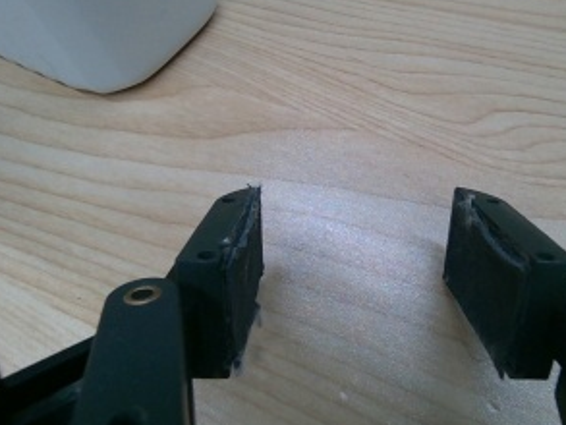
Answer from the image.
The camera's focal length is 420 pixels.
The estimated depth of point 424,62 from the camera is 14.3 centimeters.
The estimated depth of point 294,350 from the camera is 10.2 centimeters.
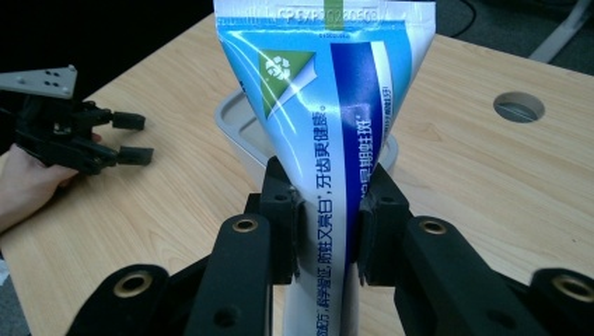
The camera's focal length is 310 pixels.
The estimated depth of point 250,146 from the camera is 23.0 centimeters.
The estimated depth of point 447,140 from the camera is 33.1 centimeters.
